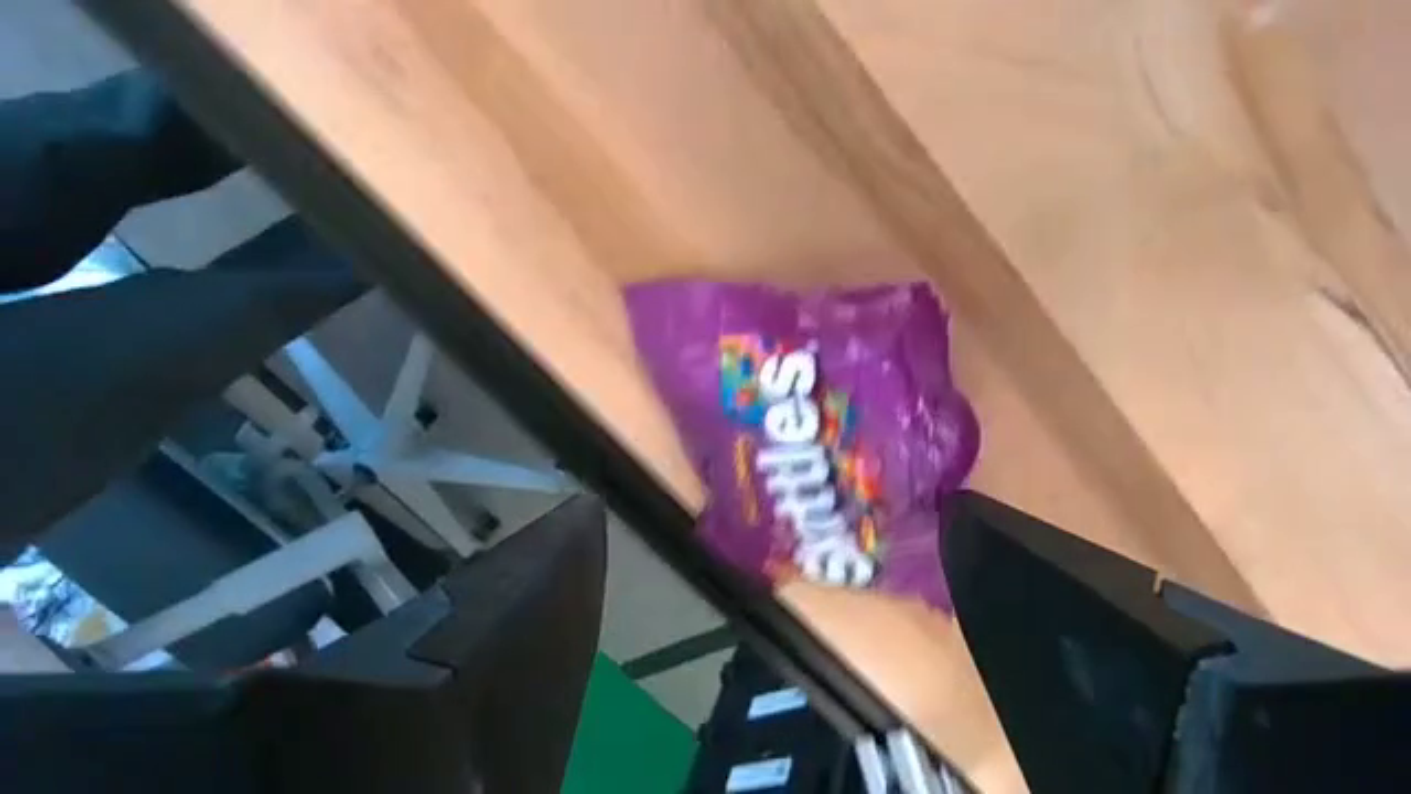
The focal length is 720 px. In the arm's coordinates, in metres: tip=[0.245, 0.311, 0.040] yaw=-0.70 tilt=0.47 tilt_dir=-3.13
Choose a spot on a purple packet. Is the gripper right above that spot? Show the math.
Purple packet: pixel (827, 451)
Spot straight below the gripper: (837, 405)
Error right in the image ≈ 0.000 m
Error up in the image ≈ -0.011 m
Image right, in the arm's axes = (cos(yaw), sin(yaw)) = (cos(-0.70), sin(-0.70)) = (0.765, -0.644)
Image up, in the arm's axes = (-sin(yaw), cos(yaw)) = (0.644, 0.765)
Move = error right × image right + error up × image up = 0.000 × (0.765, -0.644) + (-0.011) × (0.644, 0.765) = (-0.007, -0.008) m
Target = tip + move = (0.245, 0.311) + (-0.007, -0.008) = (0.238, 0.303) m
Length of the move = √((-0.007)² + (-0.008)²) = 0.011 m
Lined up (within 0.02 m)? 0.011 < 0.02, so yes
